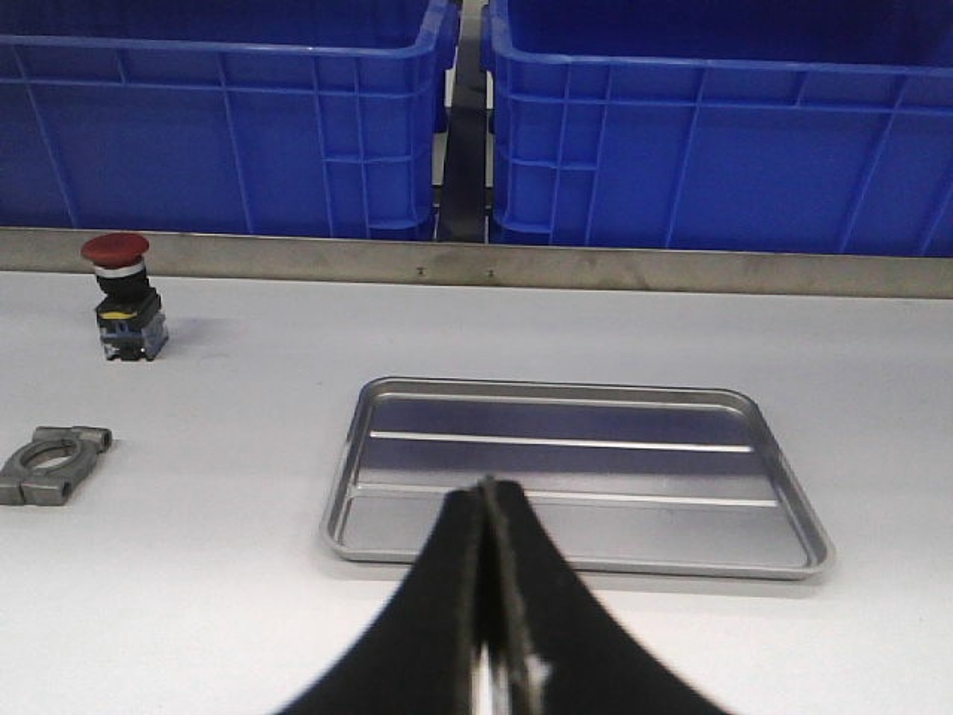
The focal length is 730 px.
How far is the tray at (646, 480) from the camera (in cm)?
37.9
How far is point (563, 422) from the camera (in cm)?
43.2
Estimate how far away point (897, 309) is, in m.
0.577
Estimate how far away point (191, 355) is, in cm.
49.2
